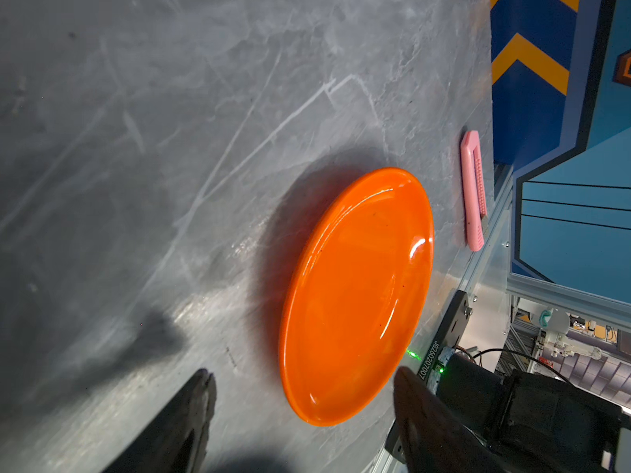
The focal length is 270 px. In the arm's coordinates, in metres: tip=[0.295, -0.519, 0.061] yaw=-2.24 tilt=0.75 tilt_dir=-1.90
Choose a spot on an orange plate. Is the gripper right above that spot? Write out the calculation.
Orange plate: at (357, 295)
Spot straight below the gripper: (242, 331)
Gap right in the image ~ 0.081 m
Gap up in the image ~ -0.007 m, after correcting for the viewing angle (in raw pixels, the point is above the landing spot)
Image right, in the arm's axes = (cos(yaw), sin(yaw)) = (cos(-2.24), sin(-2.24)) = (-0.620, -0.784)
Image up, in the arm's axes = (-sin(yaw), cos(yaw)) = (0.784, -0.620)
Move = gap right * image right + gap up * image up = 0.081 * (-0.620, -0.784) + (-0.007) * (0.784, -0.620) = (-0.056, -0.059) m
Goal = tip + move = (0.295, -0.519) + (-0.056, -0.059) = (0.239, -0.578) m
Length of the move = sqrt((-0.056)**2 + (-0.059)**2) = 0.081 m
Lined up (within 0.02 m)? 0.081 >= 0.02, so no
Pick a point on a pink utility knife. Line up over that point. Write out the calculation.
Pink utility knife: at (473, 192)
Spot straight below the gripper: (242, 331)
Gap right in the image ~ 0.268 m
Gap up in the image ~ 0.043 m
Image right, in the arm's axes = (cos(yaw), sin(yaw)) = (cos(-2.24), sin(-2.24)) = (-0.620, -0.784)
Image up, in the arm's axes = (-sin(yaw), cos(yaw)) = (0.784, -0.620)
Move = gap right * image right + gap up * image up = 0.268 * (-0.620, -0.784) + 0.043 * (0.784, -0.620) = (-0.132, -0.237) m
Goal = tip + move = (0.295, -0.519) + (-0.132, -0.237) = (0.163, -0.756) m
Length of the move = sqrt((-0.132)**2 + (-0.237)**2) = 0.271 m
Lined up before moving (within 0.02 m)? 0.271 >= 0.02, so no
